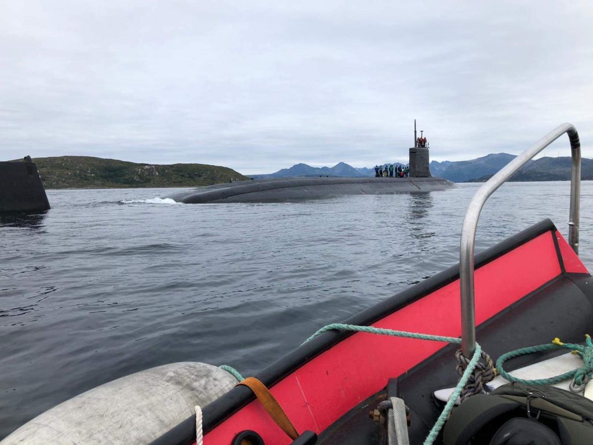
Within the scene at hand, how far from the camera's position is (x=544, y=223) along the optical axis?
386cm

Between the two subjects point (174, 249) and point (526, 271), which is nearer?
point (526, 271)

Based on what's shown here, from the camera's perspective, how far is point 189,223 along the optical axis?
2016 cm

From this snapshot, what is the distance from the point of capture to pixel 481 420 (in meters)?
1.86

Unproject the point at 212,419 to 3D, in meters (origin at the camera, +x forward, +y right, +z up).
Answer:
(2.07, -0.41, -0.98)

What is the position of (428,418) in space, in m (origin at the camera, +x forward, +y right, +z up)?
(2.61, 0.82, -1.22)

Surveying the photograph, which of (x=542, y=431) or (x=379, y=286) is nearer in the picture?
(x=542, y=431)

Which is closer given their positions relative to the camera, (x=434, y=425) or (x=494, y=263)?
(x=434, y=425)

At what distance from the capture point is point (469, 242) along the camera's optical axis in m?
2.13

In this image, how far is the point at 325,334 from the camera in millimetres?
2699

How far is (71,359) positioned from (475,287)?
17.2ft

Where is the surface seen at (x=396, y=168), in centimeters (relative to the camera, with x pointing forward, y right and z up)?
(5047, 1217, 649)

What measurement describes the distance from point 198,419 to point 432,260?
1034cm

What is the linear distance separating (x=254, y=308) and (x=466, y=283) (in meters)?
5.72

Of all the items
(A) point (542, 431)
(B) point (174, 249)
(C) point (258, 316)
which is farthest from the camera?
(B) point (174, 249)

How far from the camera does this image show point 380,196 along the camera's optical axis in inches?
1540

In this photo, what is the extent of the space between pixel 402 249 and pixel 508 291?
9.64 m

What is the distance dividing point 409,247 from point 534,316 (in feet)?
33.4

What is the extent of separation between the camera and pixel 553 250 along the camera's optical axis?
3932 mm

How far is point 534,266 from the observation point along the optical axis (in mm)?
3777

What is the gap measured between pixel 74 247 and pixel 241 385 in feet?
46.7

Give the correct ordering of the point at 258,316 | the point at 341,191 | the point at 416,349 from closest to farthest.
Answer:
the point at 416,349
the point at 258,316
the point at 341,191

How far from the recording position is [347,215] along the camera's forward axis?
2325cm
